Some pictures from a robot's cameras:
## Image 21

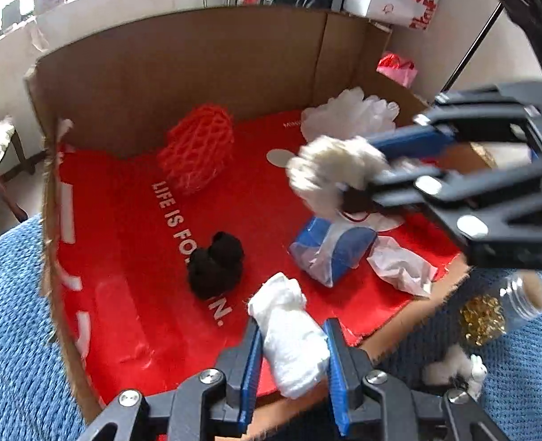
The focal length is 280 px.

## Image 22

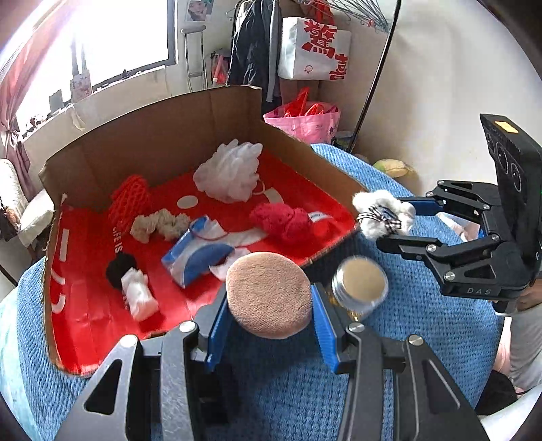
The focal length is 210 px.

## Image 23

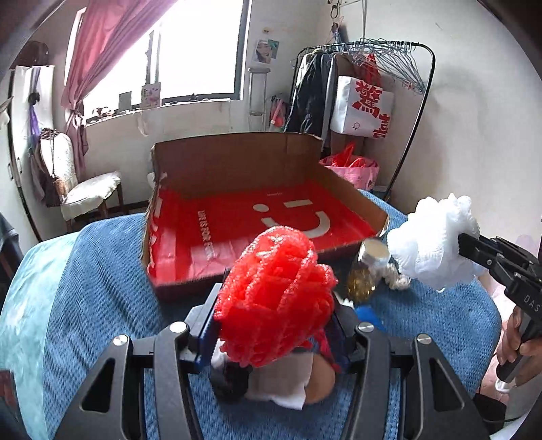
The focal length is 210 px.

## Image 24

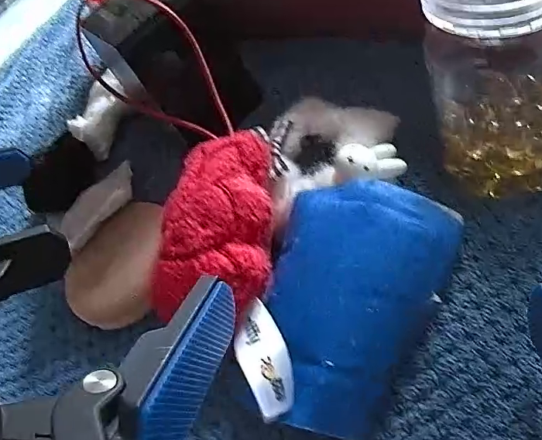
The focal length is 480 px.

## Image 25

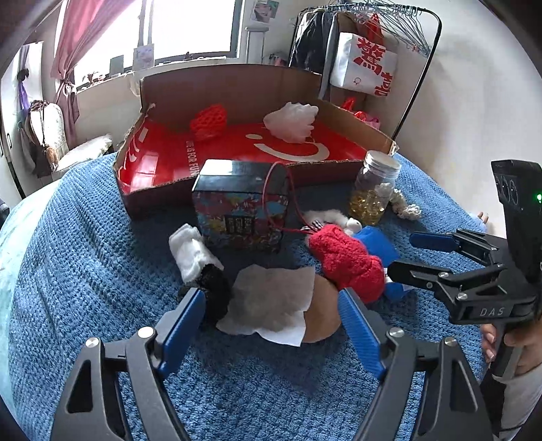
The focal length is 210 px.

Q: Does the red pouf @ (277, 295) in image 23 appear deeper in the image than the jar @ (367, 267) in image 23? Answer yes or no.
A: no
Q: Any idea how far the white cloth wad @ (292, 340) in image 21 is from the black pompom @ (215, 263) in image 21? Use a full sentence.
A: The white cloth wad @ (292, 340) in image 21 and the black pompom @ (215, 263) in image 21 are 76 millimeters apart.
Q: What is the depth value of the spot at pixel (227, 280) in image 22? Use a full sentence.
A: Seen from the camera, the spot at pixel (227, 280) in image 22 lies at a depth of 110 millimeters.
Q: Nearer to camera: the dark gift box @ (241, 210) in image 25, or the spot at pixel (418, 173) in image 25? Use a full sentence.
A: Comparing the dark gift box @ (241, 210) in image 25 and the spot at pixel (418, 173) in image 25, the smaller distance from the camera belongs to the dark gift box @ (241, 210) in image 25.
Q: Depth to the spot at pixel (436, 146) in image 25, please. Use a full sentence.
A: Relative to the camera, the spot at pixel (436, 146) in image 25 sits at a depth of 744 millimeters.
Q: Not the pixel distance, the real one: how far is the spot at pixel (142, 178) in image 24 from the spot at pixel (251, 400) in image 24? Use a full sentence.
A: The distance from the spot at pixel (142, 178) in image 24 to the spot at pixel (251, 400) in image 24 is 121 millimeters.
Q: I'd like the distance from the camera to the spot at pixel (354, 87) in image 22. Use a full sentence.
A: Measured from the camera, the spot at pixel (354, 87) in image 22 is 783 millimeters away.
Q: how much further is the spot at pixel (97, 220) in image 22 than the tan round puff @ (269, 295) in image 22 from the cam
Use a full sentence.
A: Depth-wise, the spot at pixel (97, 220) in image 22 exceeds the tan round puff @ (269, 295) in image 22 by 140 millimeters.
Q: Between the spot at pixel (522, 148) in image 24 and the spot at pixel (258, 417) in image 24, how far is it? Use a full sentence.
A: The direct distance between the spot at pixel (258, 417) in image 24 and the spot at pixel (522, 148) in image 24 works out to 112 millimeters.
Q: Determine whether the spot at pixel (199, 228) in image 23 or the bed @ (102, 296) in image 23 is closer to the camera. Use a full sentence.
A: Weighing the spot at pixel (199, 228) in image 23 against the bed @ (102, 296) in image 23 for camera distance, the nearer is the bed @ (102, 296) in image 23.
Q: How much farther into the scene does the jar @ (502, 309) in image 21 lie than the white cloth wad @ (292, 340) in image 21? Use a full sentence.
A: Along the optical axis, the jar @ (502, 309) in image 21 is offset behind the white cloth wad @ (292, 340) in image 21 by 42 millimeters.
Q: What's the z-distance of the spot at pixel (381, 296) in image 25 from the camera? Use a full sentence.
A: Along the camera's viewing axis, the spot at pixel (381, 296) in image 25 is 154 millimeters out.
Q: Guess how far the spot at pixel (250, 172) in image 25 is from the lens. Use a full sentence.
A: The camera sees the spot at pixel (250, 172) in image 25 at a depth of 150 millimeters.
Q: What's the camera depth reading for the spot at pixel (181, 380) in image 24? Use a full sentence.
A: The range from the camera to the spot at pixel (181, 380) in image 24 is 92 millimeters.
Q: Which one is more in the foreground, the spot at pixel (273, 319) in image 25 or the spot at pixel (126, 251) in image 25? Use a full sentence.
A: The spot at pixel (273, 319) in image 25 and the spot at pixel (126, 251) in image 25 differ in depth, and the closer of them is the spot at pixel (273, 319) in image 25.
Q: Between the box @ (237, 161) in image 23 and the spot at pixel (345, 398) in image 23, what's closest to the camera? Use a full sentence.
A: From the camera's viewpoint, the closer of the box @ (237, 161) in image 23 and the spot at pixel (345, 398) in image 23 is the spot at pixel (345, 398) in image 23.
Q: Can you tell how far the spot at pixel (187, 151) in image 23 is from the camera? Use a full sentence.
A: The spot at pixel (187, 151) in image 23 has a depth from the camera of 330 millimeters.
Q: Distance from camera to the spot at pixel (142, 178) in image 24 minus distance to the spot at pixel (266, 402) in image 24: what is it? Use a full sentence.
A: From the camera, the spot at pixel (142, 178) in image 24 is more distant than the spot at pixel (266, 402) in image 24 by 101 millimeters.
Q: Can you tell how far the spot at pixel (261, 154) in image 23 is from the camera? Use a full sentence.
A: The spot at pixel (261, 154) in image 23 lies at roughly 386 millimeters from the camera.
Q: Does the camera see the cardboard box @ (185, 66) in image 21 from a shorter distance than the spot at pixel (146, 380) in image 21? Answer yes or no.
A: no
